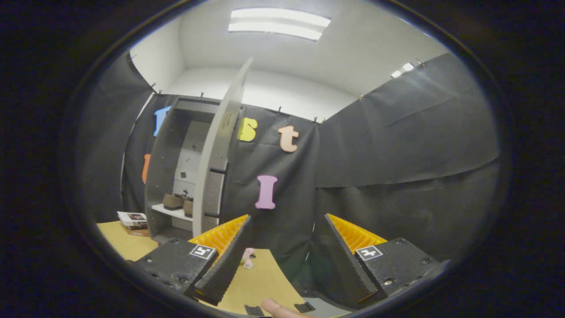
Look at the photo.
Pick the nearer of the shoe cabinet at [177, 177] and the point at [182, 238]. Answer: point at [182, 238]
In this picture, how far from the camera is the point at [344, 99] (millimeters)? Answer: 2020
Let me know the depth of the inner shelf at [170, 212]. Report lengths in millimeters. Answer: 470
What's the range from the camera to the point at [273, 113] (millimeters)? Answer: 1383
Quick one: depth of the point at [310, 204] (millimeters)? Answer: 1289
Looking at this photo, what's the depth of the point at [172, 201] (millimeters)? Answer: 532
